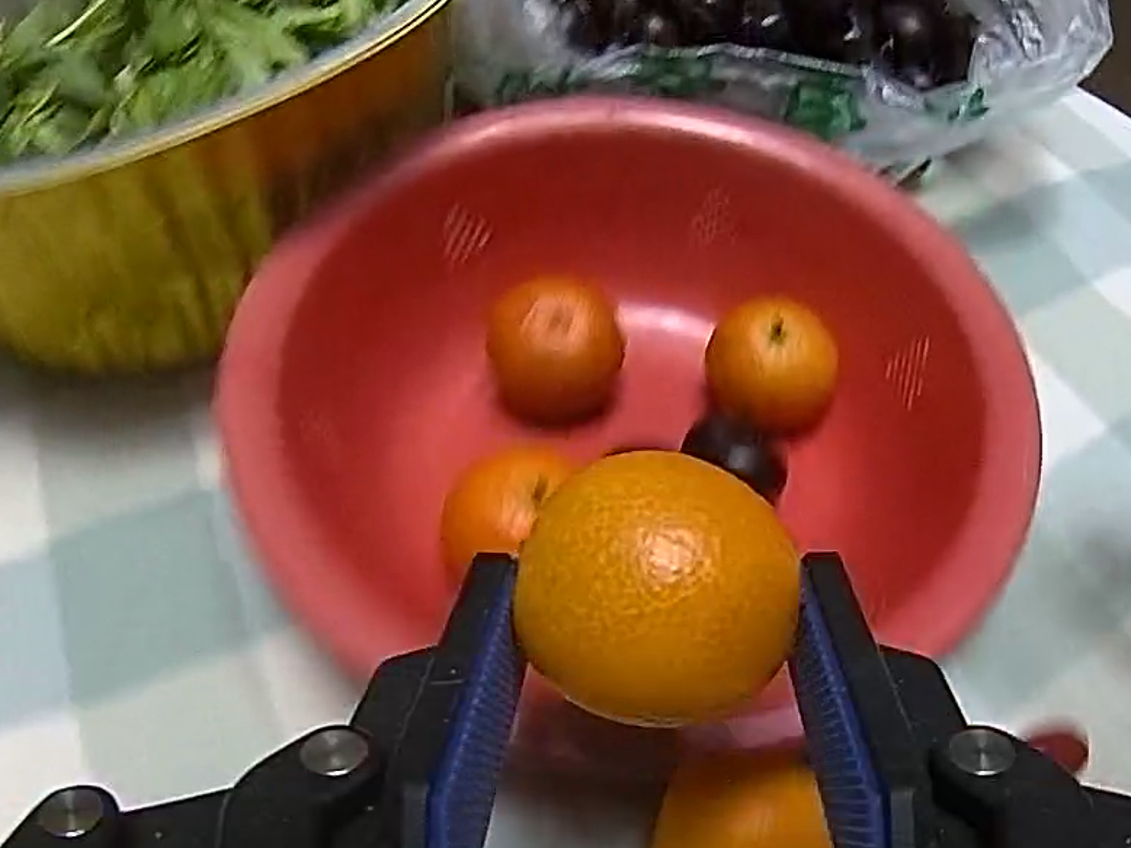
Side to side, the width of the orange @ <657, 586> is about 35 mm.
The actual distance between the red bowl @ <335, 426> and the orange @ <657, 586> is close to 143 mm.
